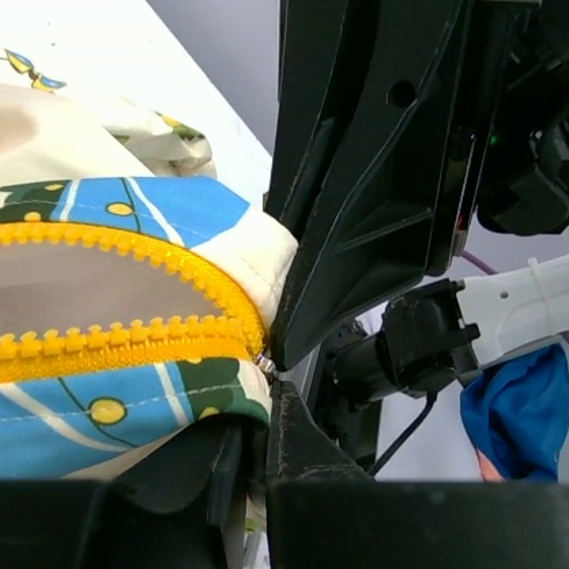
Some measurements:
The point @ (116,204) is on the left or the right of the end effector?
Left.
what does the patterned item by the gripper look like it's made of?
fabric
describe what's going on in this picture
a black gripper is at the end of a yellow zipper on a patterned blue, green and cream fabric item, with another robot arm and a blue cloth in the background.
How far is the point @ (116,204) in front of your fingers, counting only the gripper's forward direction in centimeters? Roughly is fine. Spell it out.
Two centimetres.
